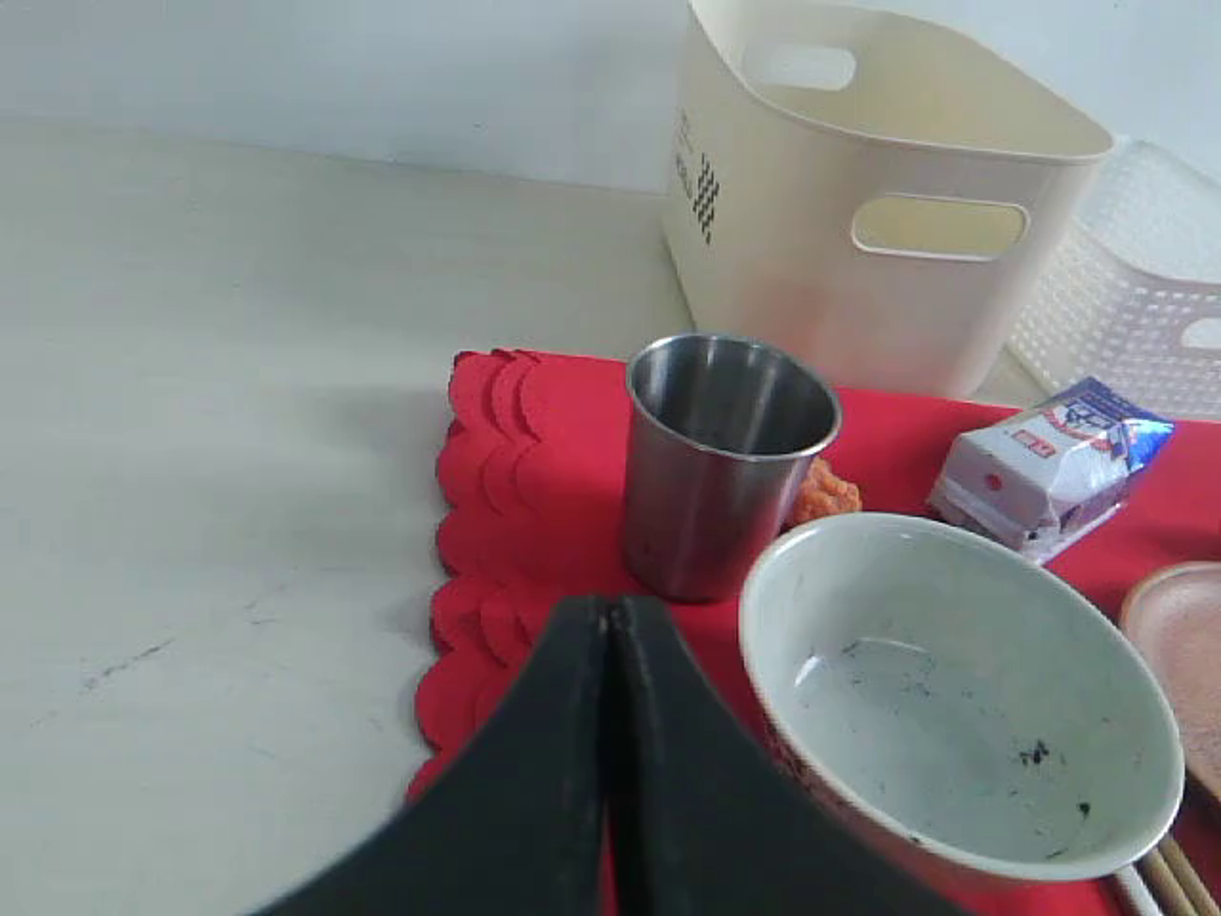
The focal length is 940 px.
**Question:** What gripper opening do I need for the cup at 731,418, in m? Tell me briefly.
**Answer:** Probably around 0.062 m.

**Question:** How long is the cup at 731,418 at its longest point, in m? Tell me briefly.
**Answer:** It measures roughly 0.098 m.

